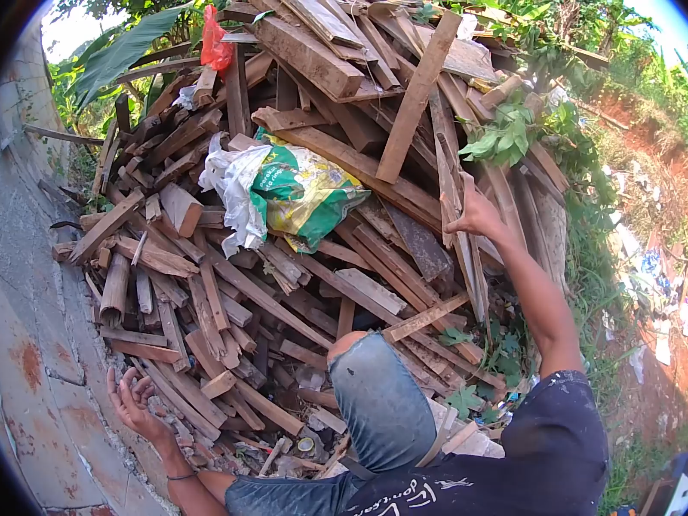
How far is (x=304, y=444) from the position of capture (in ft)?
3.06

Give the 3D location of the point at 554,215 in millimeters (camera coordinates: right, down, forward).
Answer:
(843, -180, 809)

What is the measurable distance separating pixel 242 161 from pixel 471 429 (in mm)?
1059

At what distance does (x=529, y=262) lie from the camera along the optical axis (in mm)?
346

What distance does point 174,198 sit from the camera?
77.9 cm

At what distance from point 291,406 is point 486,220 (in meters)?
1.15

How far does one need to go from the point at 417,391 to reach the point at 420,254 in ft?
1.70

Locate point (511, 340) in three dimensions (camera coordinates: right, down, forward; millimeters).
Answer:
(712, 350, 923)

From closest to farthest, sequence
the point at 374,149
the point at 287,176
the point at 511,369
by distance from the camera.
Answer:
the point at 287,176 → the point at 374,149 → the point at 511,369

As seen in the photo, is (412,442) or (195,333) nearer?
(412,442)

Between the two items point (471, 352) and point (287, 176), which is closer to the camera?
point (287, 176)

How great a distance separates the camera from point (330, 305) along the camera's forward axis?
1.24m

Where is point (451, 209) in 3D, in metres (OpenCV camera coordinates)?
(0.221, -0.101, 0.510)

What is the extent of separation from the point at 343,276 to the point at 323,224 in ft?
0.84

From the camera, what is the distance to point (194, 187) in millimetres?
977

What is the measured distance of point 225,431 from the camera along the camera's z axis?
89.6cm

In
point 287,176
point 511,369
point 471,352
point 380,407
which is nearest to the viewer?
point 380,407

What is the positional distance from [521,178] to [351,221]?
0.76 metres

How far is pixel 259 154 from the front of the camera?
669 mm

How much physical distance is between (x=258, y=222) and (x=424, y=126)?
1.801ft

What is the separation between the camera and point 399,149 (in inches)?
25.76

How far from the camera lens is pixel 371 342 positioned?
1.138ft
